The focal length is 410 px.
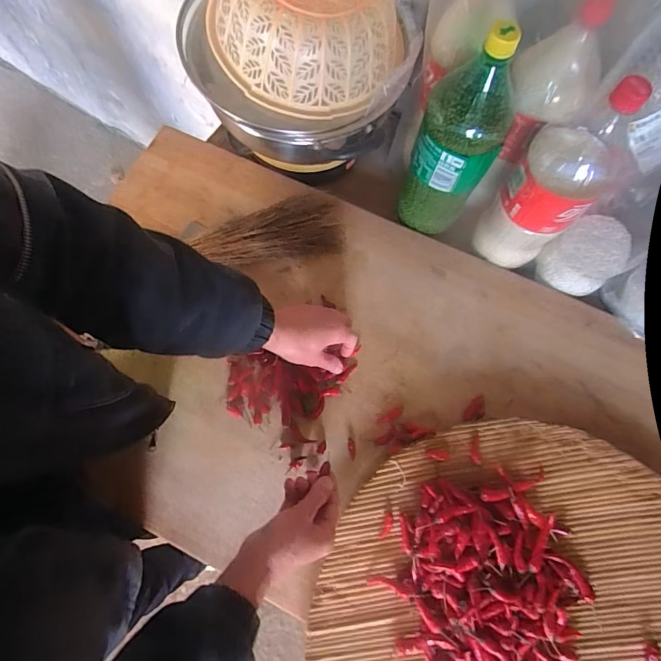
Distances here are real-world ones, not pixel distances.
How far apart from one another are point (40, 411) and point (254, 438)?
1.129 feet

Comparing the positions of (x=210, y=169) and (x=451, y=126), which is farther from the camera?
(x=210, y=169)

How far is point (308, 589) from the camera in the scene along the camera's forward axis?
0.517 m

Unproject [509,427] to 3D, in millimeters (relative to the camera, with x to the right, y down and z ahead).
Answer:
(237, 128, 547)

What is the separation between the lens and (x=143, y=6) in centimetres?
87.6

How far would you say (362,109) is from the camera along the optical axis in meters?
0.534

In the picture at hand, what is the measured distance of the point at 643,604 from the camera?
49.6cm

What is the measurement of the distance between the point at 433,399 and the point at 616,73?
0.429 metres

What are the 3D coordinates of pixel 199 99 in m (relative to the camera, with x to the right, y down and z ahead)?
(-0.340, -0.602, 1.075)

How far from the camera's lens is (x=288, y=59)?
0.469m

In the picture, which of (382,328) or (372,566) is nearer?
(372,566)

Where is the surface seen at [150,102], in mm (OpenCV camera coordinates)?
(-515, -655, 1185)

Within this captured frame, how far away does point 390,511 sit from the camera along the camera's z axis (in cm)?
52.1

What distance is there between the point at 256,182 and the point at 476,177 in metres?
0.341

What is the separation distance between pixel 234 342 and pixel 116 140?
1.534 meters

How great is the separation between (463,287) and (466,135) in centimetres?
22.4

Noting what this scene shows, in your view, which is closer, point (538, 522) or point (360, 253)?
point (538, 522)

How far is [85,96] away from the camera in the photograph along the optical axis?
138.3 cm

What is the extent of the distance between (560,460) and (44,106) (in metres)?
2.002

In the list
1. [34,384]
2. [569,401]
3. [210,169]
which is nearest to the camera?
[34,384]

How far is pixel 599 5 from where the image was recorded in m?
0.428

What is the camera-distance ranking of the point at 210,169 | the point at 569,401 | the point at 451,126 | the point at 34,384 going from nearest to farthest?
the point at 34,384, the point at 451,126, the point at 569,401, the point at 210,169

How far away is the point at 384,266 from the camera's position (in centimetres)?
63.3
